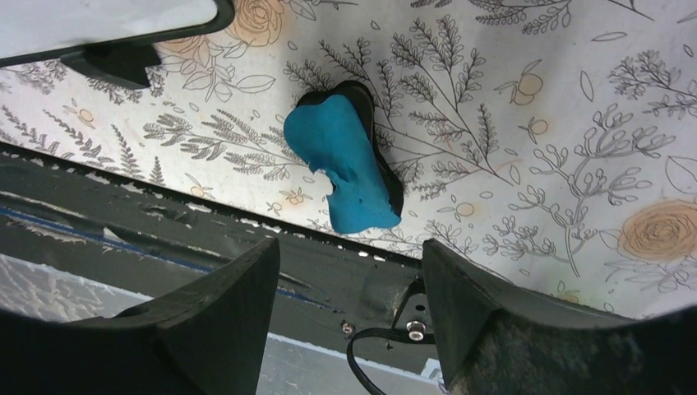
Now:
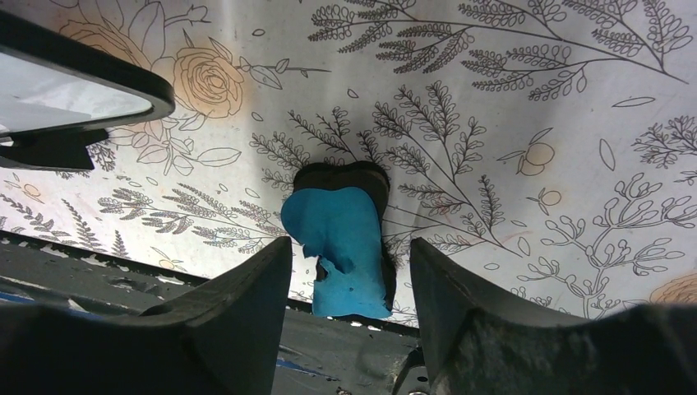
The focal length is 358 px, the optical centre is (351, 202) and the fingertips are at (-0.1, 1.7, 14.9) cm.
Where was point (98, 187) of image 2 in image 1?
[145, 113]
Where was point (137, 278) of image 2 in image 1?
[169, 206]
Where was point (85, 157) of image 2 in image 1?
[144, 76]
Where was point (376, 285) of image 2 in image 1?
[378, 189]
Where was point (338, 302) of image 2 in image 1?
[352, 216]
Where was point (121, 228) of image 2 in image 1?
[160, 154]
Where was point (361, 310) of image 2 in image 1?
[373, 221]
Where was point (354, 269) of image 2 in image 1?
[356, 177]
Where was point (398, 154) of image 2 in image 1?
[410, 82]
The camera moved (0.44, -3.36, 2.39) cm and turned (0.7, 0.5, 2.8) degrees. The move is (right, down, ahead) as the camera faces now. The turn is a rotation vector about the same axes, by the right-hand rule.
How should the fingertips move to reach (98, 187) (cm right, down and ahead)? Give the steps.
Match in image 1: (145, 113)
Lens distortion: small
Without the rotation = (145, 113) rotated by (-0.7, -0.5, -2.8) degrees = (137, 127)
Parallax in y = 127 - 187 = -60 px
Pixels from centre = 127 - 202 = -75 px
Depth = (focal length · move down - pixels from centre · move ahead) / parallax = (358 · (-3.36) - (-75) · 2.39) / (-60) = (-1202.88 - (-179.25)) / (-60) = -1023.63 / (-60) = 17.1 cm
Right of the camera ≈ -12.3 cm
Down from the camera ≈ -0.7 cm
Offset = (right, down, depth) - fingertips = (-12.3, -0.7, 17.1) - (-0.1, 1.7, 14.9) = (-12.2, -2.4, 2.2) cm
Would closing now pinch that exact spot? no
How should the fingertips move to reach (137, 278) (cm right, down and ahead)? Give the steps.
Match in image 1: (169, 206)
Lens distortion: small
Without the rotation = (169, 206) rotated by (-0.7, -0.5, -2.8) degrees = (166, 219)
Parallax in y = 219 - 278 = -59 px
Pixels from centre = 219 - 202 = 17 px
Depth = (focal length · move down - pixels from centre · move ahead) / parallax = (358 · (-3.36) - 17 · 2.39) / (-59) = (-1202.88 - 40.63) / (-59) = -1243.51 / (-59) = 21.1 cm
Right of the camera ≈ -12.8 cm
Down from the camera ≈ 4.5 cm
Offset = (right, down, depth) - fingertips = (-12.8, 4.5, 21.1) - (-0.1, 1.7, 14.9) = (-12.7, 2.8, 6.2) cm
Would closing now pinch that exact spot? no
